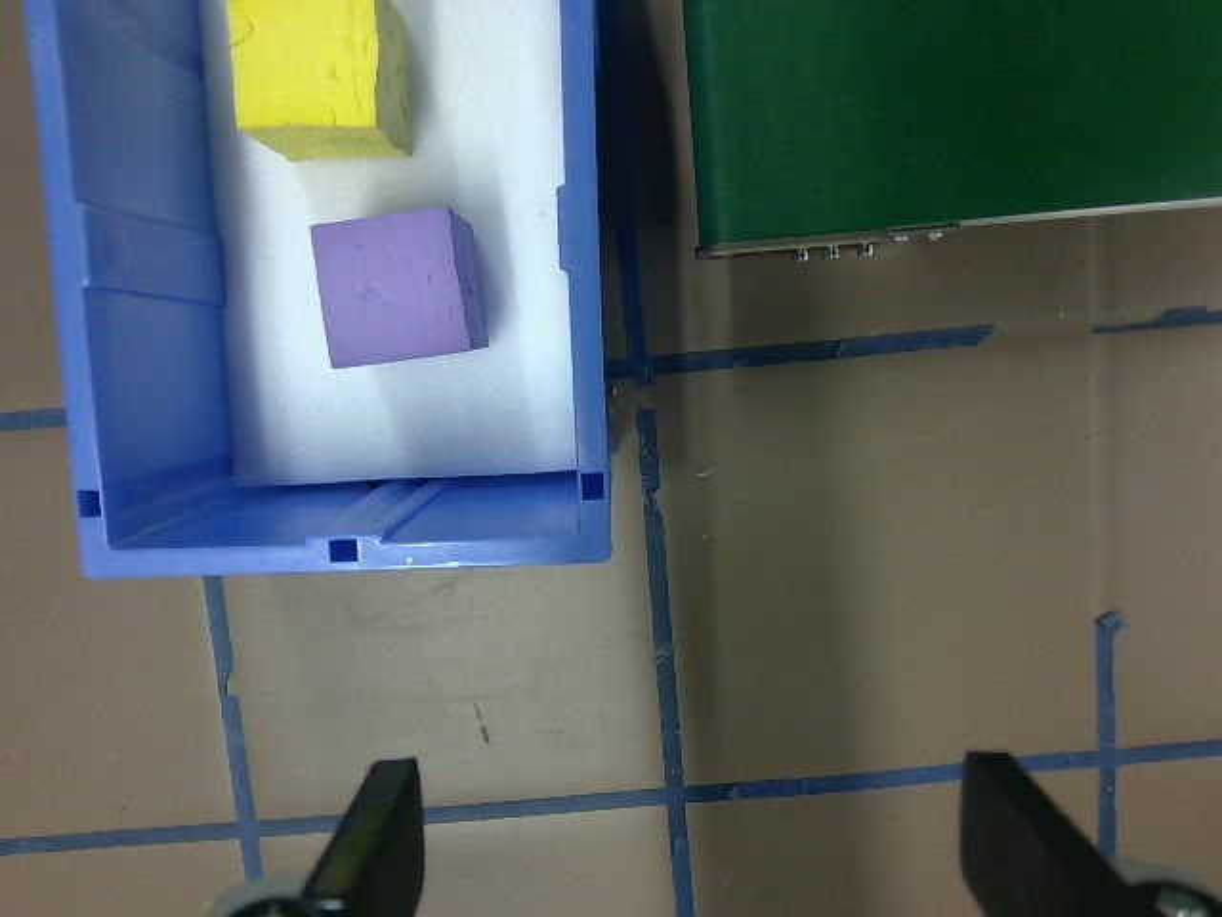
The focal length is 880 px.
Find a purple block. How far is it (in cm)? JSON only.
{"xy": [396, 276], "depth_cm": 36.8}
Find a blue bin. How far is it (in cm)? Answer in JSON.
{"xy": [138, 256], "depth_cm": 35.8}
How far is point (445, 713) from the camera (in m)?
0.490
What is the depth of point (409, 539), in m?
0.338
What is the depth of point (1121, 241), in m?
0.451
